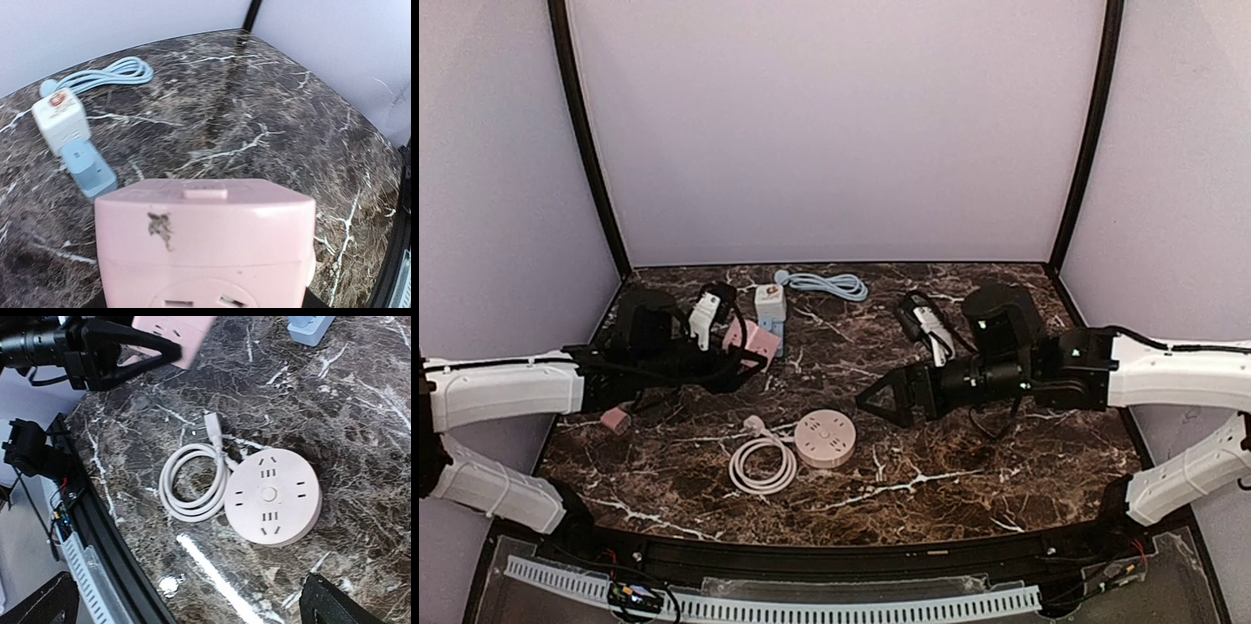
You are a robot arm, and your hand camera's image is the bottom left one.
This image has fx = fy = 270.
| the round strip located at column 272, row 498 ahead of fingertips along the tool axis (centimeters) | 15.2 |
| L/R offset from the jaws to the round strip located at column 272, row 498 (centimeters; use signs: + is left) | -8.1 |
